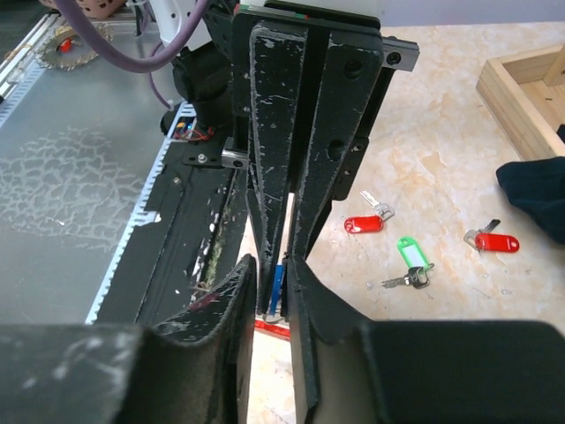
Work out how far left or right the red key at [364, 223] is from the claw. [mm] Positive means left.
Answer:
-107
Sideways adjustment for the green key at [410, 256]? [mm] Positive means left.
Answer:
-156
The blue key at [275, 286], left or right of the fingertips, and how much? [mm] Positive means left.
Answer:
-1
